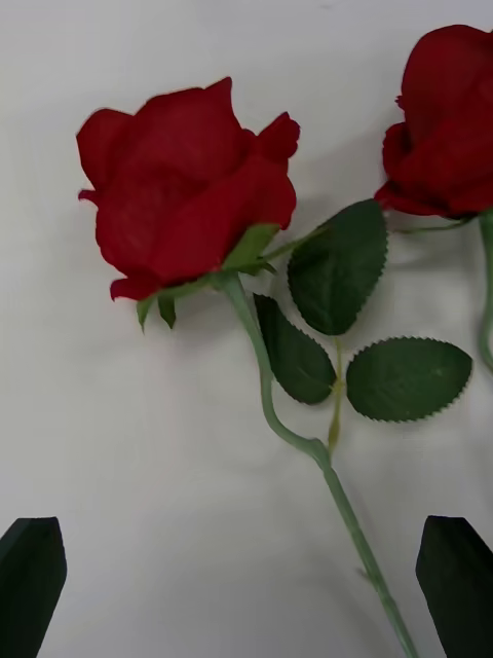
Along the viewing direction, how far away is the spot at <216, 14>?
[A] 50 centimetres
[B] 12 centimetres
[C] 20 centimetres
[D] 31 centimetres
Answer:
[C]
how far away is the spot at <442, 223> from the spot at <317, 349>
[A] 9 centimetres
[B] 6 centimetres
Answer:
[A]
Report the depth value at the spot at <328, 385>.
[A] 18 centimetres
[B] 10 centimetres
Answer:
[A]
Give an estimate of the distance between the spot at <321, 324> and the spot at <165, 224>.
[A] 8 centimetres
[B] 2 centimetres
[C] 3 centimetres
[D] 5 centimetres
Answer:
[A]
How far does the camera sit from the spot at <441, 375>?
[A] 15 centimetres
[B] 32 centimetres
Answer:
[A]
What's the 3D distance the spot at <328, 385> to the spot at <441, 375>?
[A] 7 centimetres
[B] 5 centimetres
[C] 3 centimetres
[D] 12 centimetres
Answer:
[B]
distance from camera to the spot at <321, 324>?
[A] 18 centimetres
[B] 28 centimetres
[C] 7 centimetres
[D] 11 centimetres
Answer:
[A]
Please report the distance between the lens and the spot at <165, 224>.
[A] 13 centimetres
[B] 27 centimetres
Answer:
[A]
